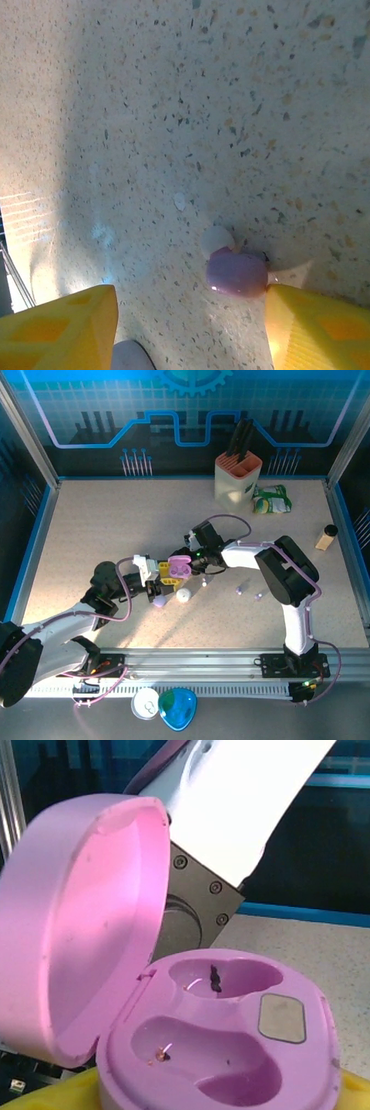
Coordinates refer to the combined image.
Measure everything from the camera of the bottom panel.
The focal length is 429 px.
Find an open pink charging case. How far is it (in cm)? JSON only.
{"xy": [225, 1080], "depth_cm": 6.9}
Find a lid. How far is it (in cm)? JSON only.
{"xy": [77, 936], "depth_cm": 7.3}
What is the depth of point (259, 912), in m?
0.74
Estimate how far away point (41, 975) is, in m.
0.05
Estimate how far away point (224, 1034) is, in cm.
7.0
